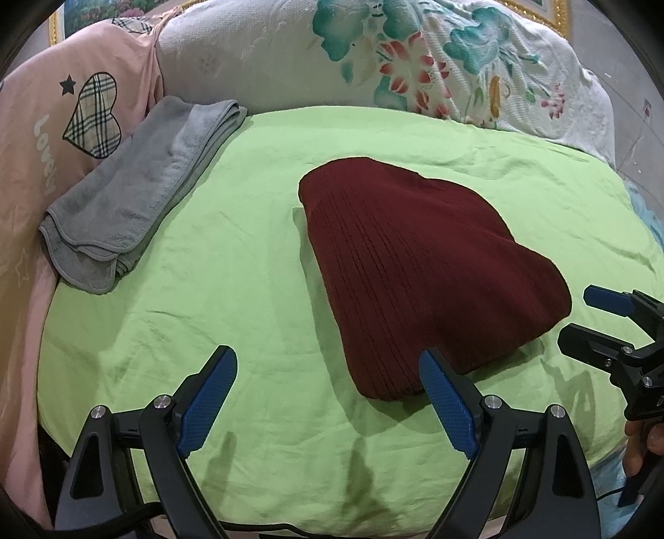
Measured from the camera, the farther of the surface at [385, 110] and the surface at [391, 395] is the surface at [385, 110].
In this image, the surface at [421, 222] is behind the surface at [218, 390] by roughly 11 centimeters.
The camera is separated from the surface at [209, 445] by 16 centimeters.
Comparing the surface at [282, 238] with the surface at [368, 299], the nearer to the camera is the surface at [368, 299].
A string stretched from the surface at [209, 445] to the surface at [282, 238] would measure 24 centimeters.
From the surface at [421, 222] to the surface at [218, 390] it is 20 centimeters.
